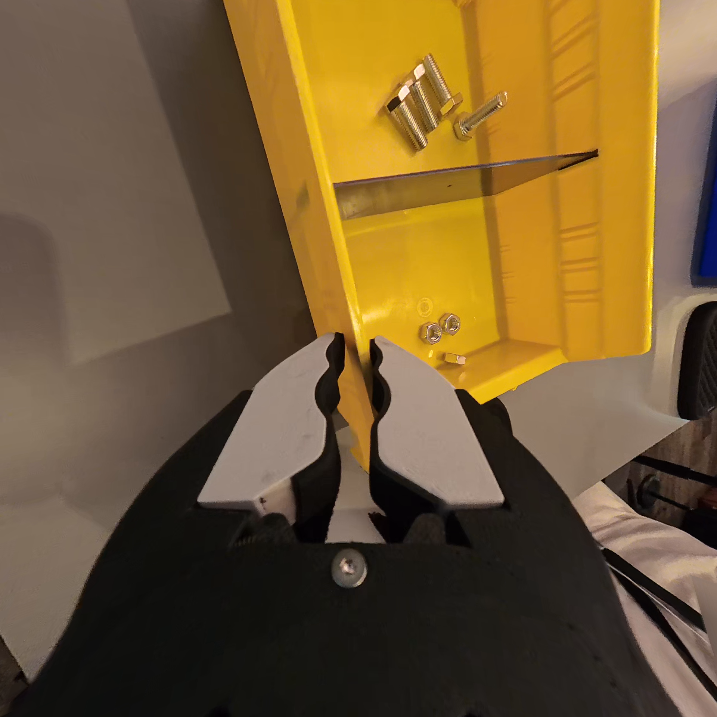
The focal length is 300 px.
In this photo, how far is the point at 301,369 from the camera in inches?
4.09

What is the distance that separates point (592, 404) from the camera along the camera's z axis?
1.234ft

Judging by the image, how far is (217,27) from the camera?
164mm

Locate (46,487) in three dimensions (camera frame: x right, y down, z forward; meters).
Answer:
(-0.167, 0.069, 0.161)

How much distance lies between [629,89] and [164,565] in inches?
11.61

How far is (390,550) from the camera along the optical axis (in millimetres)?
52

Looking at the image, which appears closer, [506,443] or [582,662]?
[582,662]

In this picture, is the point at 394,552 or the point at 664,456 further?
the point at 664,456

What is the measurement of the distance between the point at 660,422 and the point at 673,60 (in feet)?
1.531

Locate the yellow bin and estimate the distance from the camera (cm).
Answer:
[582,193], 20.5 cm

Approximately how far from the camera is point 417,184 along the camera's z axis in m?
0.159

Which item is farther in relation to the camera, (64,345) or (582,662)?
(64,345)

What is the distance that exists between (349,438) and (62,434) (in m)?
0.169

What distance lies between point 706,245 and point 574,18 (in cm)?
46.2

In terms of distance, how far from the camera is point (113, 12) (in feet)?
0.479

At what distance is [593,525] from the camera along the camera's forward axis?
0.440 meters

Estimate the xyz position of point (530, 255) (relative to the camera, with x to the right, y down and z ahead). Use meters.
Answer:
(0.140, -0.083, 0.244)

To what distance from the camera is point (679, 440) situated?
216.0 centimetres
